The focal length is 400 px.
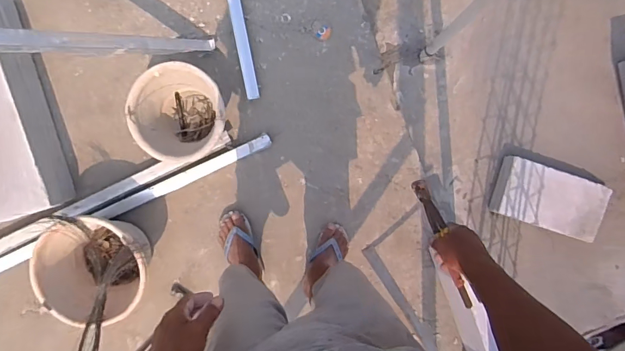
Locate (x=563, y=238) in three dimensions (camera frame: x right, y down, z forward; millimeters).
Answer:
(927, 231, 1453)

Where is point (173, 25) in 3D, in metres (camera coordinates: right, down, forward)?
(-0.423, -0.460, 1.248)

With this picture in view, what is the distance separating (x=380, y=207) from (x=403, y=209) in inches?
3.05

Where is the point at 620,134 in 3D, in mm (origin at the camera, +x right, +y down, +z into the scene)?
(1175, -158, 1483)

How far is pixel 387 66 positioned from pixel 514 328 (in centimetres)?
103.1

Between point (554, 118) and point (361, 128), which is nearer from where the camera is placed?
point (361, 128)

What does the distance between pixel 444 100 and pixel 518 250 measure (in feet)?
1.997

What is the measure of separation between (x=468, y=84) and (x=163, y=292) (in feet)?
4.055

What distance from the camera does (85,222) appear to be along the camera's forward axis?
42.73 inches

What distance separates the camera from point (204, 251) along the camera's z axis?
129.5 centimetres

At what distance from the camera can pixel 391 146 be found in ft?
4.314

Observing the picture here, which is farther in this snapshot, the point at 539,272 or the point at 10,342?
the point at 539,272

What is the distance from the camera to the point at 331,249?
1268 millimetres

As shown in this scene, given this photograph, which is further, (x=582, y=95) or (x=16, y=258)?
(x=582, y=95)

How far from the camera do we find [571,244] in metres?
1.450

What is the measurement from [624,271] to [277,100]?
1442 millimetres

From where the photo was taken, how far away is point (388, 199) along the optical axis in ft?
4.332

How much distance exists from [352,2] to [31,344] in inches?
57.57

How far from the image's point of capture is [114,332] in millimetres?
1260

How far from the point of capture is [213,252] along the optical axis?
129.5cm

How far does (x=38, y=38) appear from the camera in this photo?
81.3cm
